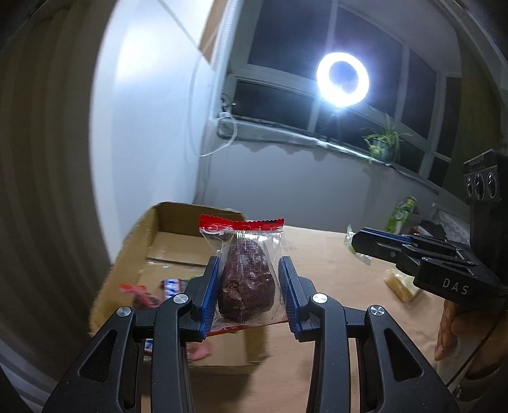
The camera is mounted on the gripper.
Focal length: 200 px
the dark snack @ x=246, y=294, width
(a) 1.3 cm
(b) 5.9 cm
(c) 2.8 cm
(c) 2.8 cm
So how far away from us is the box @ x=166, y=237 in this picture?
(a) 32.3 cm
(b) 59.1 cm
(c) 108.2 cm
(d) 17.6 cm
(a) 32.3 cm
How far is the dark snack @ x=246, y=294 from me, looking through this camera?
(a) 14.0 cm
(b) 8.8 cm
(b) 8.8 cm
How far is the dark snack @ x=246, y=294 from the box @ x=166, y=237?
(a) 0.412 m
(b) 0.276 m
(b) 0.276 m
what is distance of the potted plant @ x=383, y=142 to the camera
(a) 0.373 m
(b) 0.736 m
(b) 0.736 m
